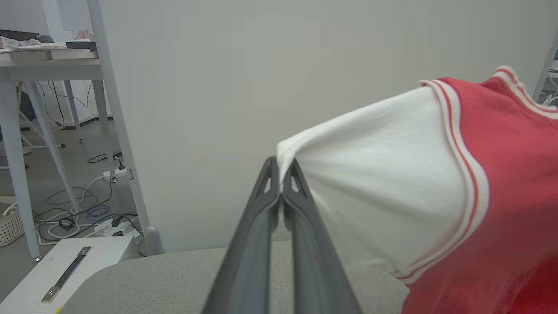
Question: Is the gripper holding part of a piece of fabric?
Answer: Yes, it is holding fabric.

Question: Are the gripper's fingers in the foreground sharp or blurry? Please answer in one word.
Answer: Blurry

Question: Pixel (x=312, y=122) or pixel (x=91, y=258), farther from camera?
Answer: pixel (x=91, y=258)

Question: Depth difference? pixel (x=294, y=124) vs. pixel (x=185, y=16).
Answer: 13.0 cm

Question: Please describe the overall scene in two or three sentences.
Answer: A dark gripper pinches the white part of a red and white cloth item, which extends towards the right side of the view. Behind it stands a plain, pale grey panel above a grey surface. On the left, a table, a white box-like object with a dark strip on top, and tangled cables on the floor are visible.

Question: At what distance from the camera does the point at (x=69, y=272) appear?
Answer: 65.8 cm

